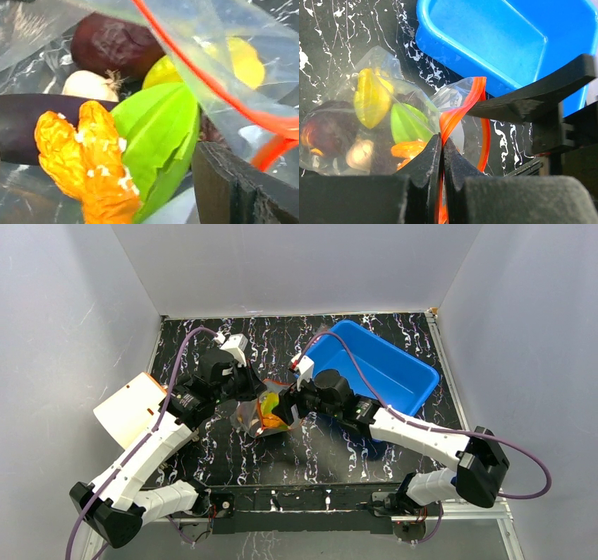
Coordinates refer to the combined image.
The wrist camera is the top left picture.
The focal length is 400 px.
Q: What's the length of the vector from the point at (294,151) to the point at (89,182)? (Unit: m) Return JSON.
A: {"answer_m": 0.189}
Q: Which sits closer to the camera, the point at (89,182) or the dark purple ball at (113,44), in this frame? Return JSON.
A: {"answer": "point at (89,182)"}
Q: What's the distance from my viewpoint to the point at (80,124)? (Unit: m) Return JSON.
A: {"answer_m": 0.224}
